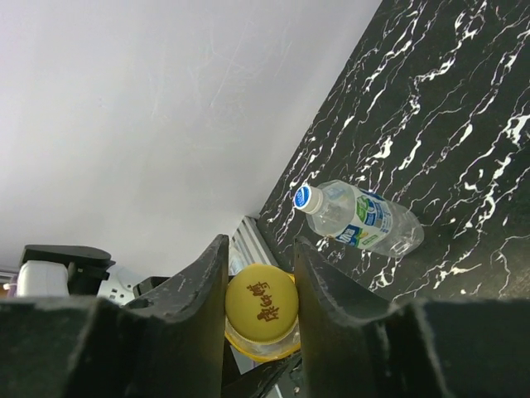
If a laser dot intended for the bottle at x=346, y=213 fell on the yellow cap at x=262, y=296, would the dot be off to the left or right of where it should be?
(1) left
(2) right
(1) left
Would the bottle at x=346, y=213 need a longer hook than the yellow cap at x=262, y=296 to pull it in to the camera?
(1) no
(2) yes
(2) yes
If someone subtracted the length of the yellow cap at x=262, y=296 from the length of the bottle at x=346, y=213 and got a negative number, did they make an error?
(1) no
(2) yes
(2) yes
Suppose an object were set at the exact midpoint of the bottle at x=346, y=213 and the yellow cap at x=262, y=296. Would it show up right of the bottle at x=346, y=213 in the image?
(1) yes
(2) no
(2) no
If the left arm grips the yellow cap at x=262, y=296 across its width and the right arm grips the bottle at x=346, y=213 the same way, which arm's gripper is open narrower, right arm or left arm?
(1) right arm
(2) left arm
(2) left arm
